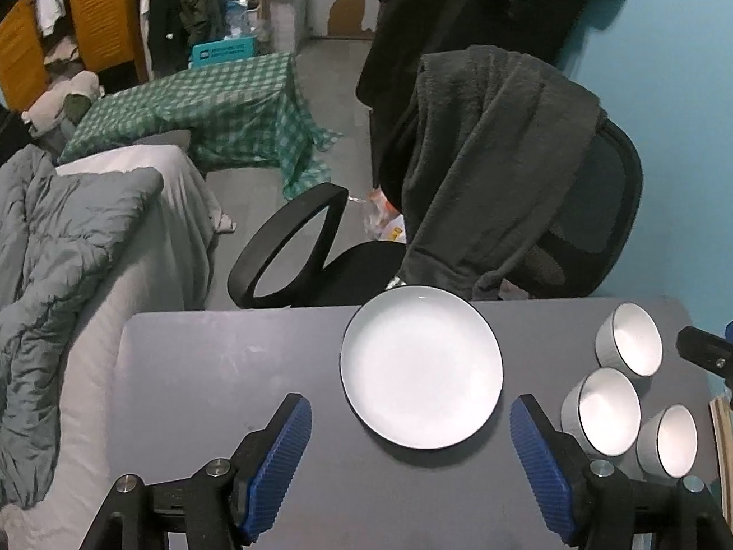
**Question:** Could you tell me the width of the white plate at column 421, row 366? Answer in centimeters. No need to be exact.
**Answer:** Maybe 17 cm.

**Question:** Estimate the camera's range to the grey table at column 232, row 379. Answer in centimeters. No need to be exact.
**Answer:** Maybe 33 cm.

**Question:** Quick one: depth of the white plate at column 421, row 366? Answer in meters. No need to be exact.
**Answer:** 0.37 m, roughly.

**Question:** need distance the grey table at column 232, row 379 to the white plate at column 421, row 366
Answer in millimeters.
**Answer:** I'd say 208 mm.

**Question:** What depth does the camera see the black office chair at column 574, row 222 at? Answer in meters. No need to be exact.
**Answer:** That's 0.50 m.

